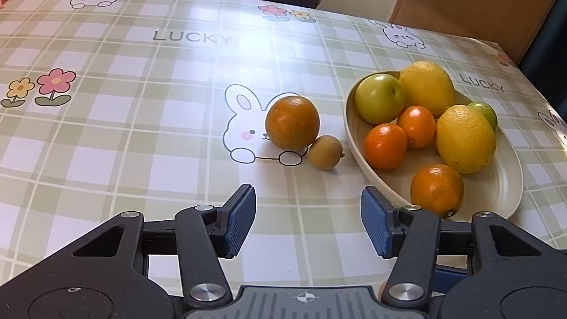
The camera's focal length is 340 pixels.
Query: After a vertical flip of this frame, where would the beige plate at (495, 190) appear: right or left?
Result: Right
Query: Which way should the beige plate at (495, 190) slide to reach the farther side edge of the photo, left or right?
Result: Left
